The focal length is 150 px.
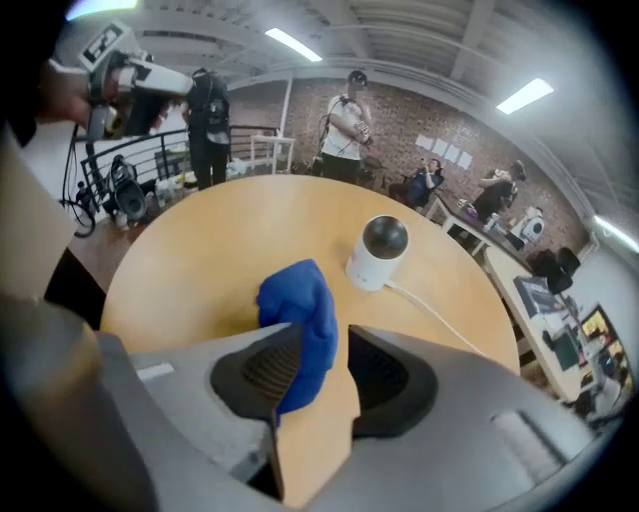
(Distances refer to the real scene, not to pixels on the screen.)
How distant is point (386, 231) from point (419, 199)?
2496mm

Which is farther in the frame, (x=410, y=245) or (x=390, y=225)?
(x=410, y=245)

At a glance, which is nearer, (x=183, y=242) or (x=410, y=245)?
(x=183, y=242)

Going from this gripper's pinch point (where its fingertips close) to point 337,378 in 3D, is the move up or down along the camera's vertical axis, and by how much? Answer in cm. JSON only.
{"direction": "down", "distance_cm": 8.2}

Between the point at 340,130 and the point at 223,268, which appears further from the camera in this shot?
the point at 340,130

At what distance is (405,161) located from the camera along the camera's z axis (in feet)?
7.57

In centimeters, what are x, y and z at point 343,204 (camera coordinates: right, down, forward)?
(6.7, -16.1, 47.4)

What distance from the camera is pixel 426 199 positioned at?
203.7 centimetres

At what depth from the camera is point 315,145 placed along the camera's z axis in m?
2.94

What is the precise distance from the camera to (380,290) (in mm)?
237

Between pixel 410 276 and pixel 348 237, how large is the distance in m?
0.16

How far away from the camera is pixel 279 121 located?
9.613 feet

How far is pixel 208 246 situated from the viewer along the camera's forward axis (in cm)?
23.1

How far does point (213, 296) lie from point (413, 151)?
10.673 ft

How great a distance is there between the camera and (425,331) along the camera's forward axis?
19.0cm

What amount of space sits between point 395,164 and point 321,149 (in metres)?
1.90

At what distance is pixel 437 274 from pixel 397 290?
149 mm

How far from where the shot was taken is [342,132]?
3.579ft

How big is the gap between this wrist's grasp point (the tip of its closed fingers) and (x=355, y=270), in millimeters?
137

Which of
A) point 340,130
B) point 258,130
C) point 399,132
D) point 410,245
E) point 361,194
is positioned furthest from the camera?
point 258,130

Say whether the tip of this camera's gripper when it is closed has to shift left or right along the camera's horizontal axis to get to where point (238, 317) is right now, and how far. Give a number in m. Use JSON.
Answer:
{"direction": "left", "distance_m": 0.097}

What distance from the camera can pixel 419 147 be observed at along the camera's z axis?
2.06m

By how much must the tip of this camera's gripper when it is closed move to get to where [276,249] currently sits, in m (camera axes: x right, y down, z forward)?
(-0.077, -0.061, 0.154)

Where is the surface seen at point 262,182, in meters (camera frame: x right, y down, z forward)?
(-0.218, -0.255, 0.487)

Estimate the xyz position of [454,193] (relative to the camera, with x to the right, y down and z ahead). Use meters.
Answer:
(2.380, -1.093, 2.102)

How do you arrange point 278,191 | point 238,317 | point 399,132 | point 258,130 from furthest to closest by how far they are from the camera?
point 258,130 → point 399,132 → point 278,191 → point 238,317

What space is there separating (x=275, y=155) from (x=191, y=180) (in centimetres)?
154.2
